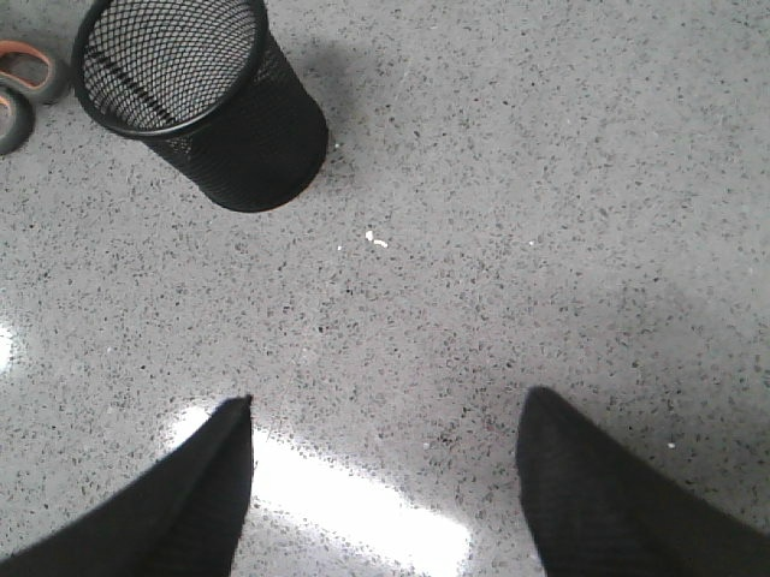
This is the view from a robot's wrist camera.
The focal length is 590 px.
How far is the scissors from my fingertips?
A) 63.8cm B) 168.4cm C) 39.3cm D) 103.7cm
C)
